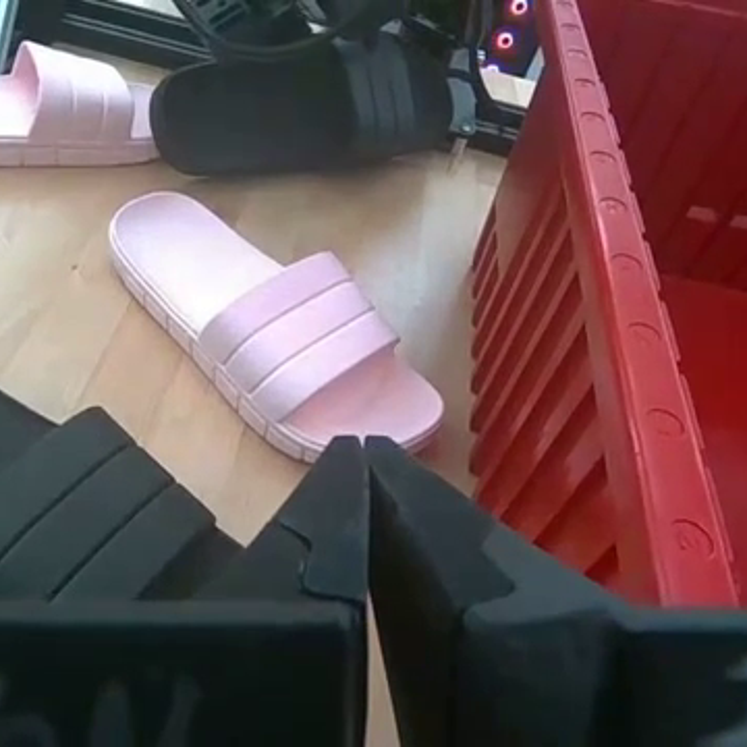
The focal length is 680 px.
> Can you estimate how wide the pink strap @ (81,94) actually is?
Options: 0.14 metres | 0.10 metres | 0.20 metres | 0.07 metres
0.07 metres
